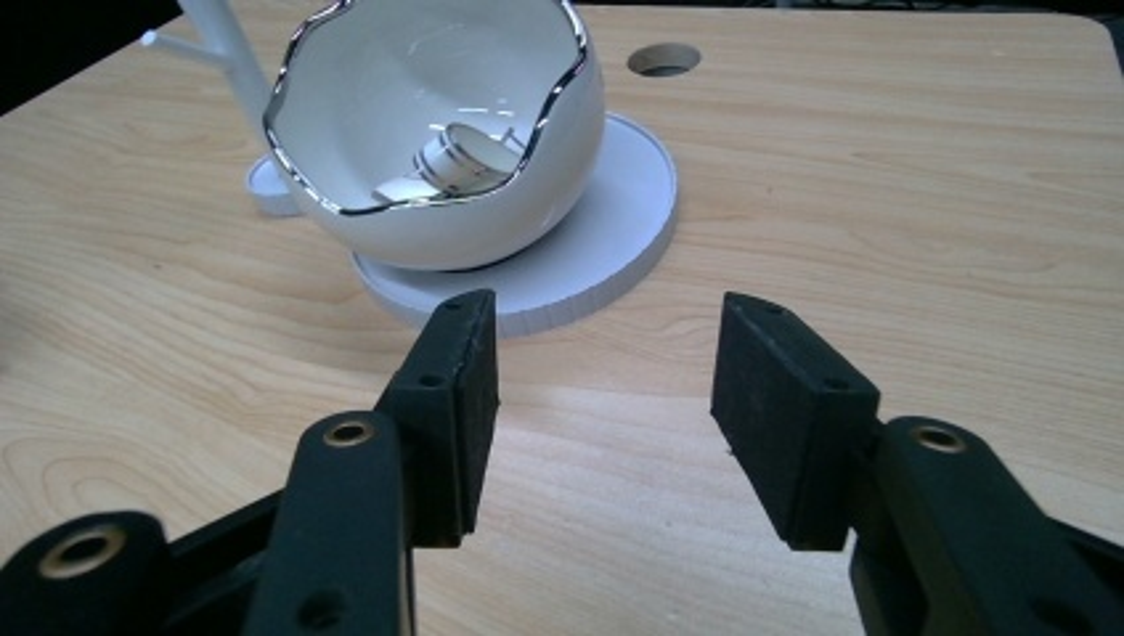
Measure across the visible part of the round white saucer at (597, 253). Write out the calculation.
Physical size: about 14.4 cm
Edges: (409, 319), (674, 174)
Size in pixels = sqrt((674 - 409)^2 + (319 - 174)^2) = 302 px
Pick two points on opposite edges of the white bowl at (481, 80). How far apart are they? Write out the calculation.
Physical size: about 12.8 cm
Edges: (266, 135), (600, 135)
Size in pixels = 600 - 266 = 334 px
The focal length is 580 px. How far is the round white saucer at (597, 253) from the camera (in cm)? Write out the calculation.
Distance = focal length * physical size / size in pixels = 580 * 14.4 / 302 = 27.7 cm
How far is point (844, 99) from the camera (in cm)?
32.7
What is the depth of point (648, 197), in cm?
27.4
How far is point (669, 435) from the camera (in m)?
0.207
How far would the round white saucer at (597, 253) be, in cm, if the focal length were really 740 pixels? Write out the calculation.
Distance = focal length * physical size / size in pixels = 740 * 14.4 / 302 = 35.3 cm
